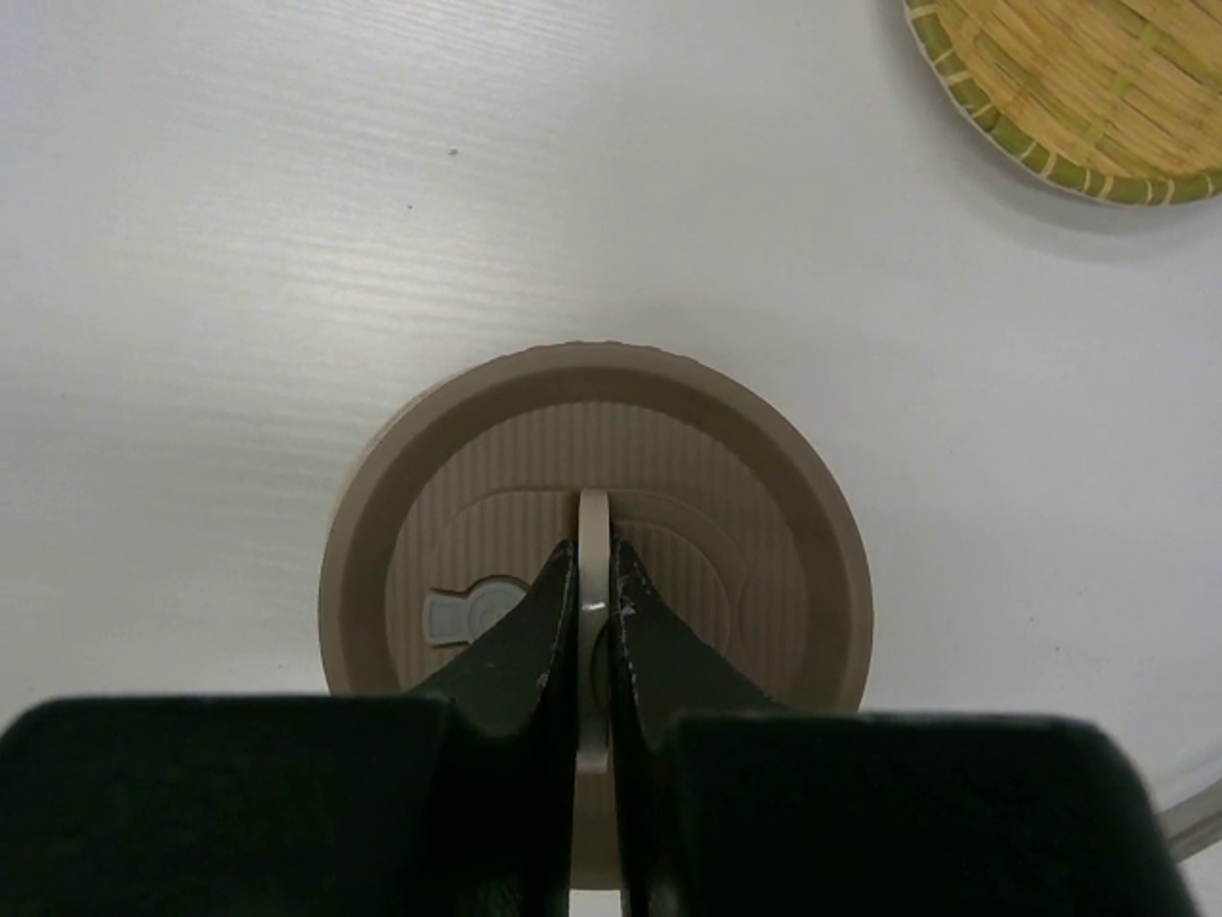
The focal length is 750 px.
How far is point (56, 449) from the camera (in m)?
0.215
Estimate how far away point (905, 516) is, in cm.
25.3
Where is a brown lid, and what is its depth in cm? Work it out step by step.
Position in the image: (461, 497)
Endpoints: (336, 513), (857, 532)
Apparent size = sqrt((857 - 336)^2 + (532 - 513)^2) = 521 px
Real size ≈ 10.4 cm
Distance = focal length * real size / apparent size = 750 * 10.4 / 521 = 15.0 cm
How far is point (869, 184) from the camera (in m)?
0.244
